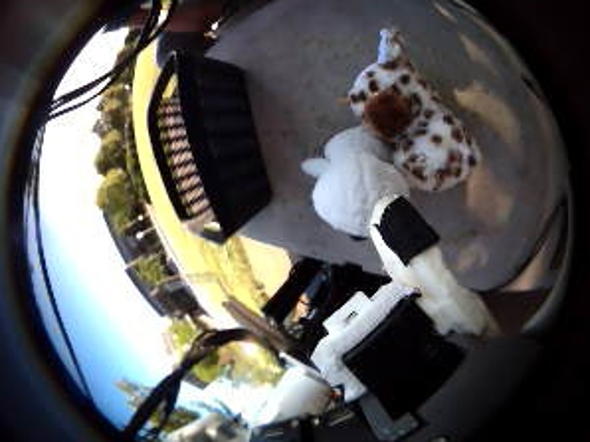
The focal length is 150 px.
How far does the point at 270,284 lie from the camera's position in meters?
1.833

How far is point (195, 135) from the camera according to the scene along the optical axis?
0.533 ft

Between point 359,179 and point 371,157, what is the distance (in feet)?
0.098

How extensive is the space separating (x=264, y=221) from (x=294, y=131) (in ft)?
0.759

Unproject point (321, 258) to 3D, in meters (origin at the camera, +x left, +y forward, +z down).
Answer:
(-0.062, 0.342, 0.088)

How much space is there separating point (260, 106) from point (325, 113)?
0.426 ft

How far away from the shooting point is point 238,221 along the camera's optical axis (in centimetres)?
24.9

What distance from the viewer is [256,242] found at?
152.2 cm

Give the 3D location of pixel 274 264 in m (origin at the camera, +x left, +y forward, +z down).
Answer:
(0.218, 1.533, 0.457)

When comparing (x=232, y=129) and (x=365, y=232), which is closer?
(x=365, y=232)

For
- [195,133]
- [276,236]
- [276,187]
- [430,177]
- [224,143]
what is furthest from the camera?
[276,236]

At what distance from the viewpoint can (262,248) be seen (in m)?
1.507

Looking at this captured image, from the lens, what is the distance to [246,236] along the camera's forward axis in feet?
1.587

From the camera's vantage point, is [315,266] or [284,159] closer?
[284,159]

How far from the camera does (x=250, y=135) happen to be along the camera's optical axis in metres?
0.248

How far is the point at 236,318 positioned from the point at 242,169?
0.392 m

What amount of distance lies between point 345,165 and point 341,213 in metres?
0.040

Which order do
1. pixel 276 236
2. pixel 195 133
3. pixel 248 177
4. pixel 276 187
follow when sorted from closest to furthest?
pixel 195 133, pixel 248 177, pixel 276 187, pixel 276 236

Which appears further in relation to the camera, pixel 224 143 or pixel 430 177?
pixel 224 143

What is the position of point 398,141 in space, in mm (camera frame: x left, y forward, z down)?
(-102, 116, -78)

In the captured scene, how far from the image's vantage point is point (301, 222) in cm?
31.7

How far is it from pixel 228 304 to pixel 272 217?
29.5 centimetres

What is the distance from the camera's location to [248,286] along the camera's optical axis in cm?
228.2
